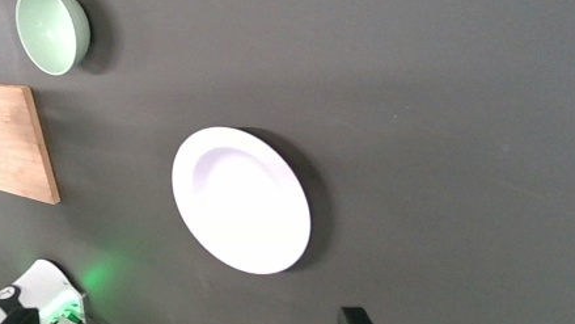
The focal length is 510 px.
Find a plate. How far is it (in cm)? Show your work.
Position in the image: (240, 197)
Endpoints: (186, 139), (295, 261)
Span in the image = √((295 - 186)² + (261 - 139)²) = 164 px
Physical span ≈ 22.0 cm
Distance from the camera = focal length · physical span / span in the image = 510 · 22.0 / 164 = 68.4 cm
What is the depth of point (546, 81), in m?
0.460
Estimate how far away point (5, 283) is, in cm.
130.9
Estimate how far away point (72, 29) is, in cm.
72.3
